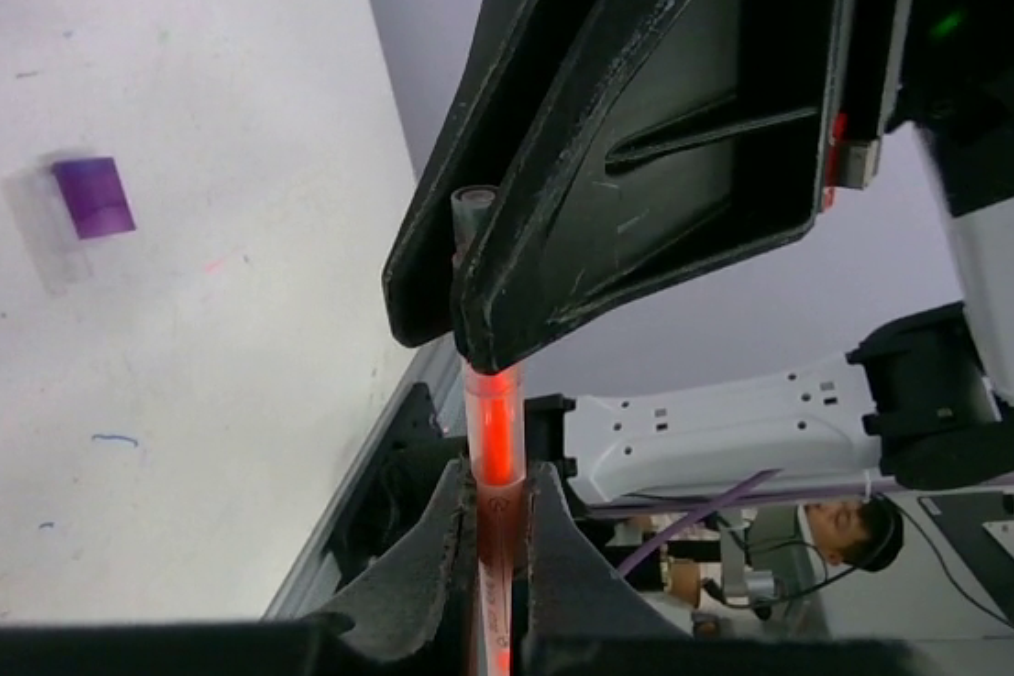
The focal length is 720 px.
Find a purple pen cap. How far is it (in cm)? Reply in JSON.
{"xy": [88, 182], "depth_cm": 27.8}
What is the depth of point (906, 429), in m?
0.402
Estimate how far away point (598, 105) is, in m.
0.105
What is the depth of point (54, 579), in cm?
26.0
